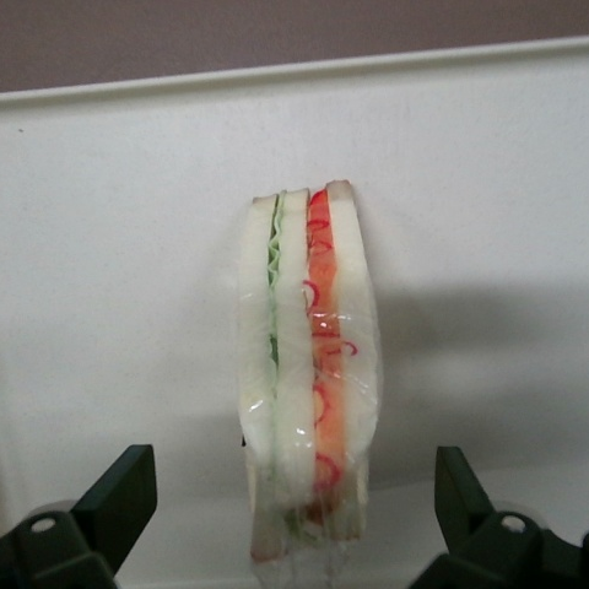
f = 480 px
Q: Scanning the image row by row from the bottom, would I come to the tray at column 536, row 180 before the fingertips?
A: No.
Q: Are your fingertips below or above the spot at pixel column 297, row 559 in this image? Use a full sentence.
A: The fingertips appear above the spot at pixel column 297, row 559 in the image.
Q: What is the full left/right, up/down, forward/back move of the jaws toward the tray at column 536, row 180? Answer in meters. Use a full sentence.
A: Your fingertips get to the tray if you move the hand 0.106 m right, 0.097 m up and 0.074 m forward.
